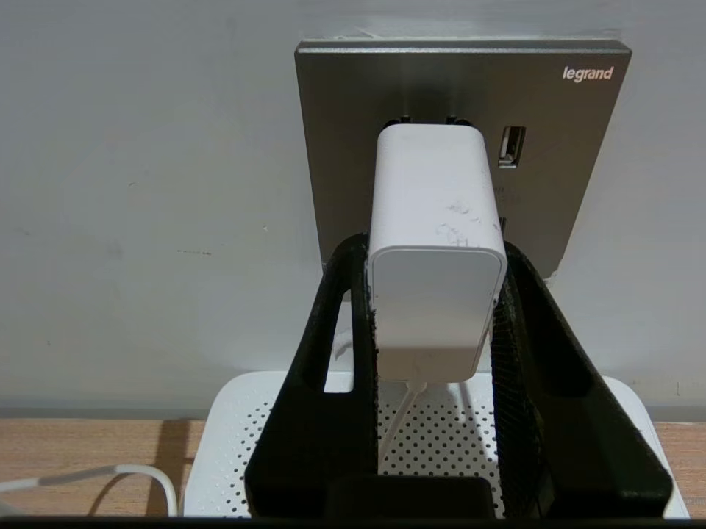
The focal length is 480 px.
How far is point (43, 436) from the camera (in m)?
0.246
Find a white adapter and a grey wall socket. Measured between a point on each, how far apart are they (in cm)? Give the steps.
White adapter: pixel (436, 263), depth ~ 10.5 cm
Grey wall socket: pixel (537, 85), depth ~ 12.4 cm
Offset in the image plane ~ 5.5 cm
Depth offset = 12.4 - 10.5 = 1.9 cm
Distance = sqrt(offset in the image plane**2 + depth offset**2) = sqrt(5.5**2 + 1.9**2) = 5.8 cm
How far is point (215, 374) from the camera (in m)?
0.234
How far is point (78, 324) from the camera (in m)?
0.209
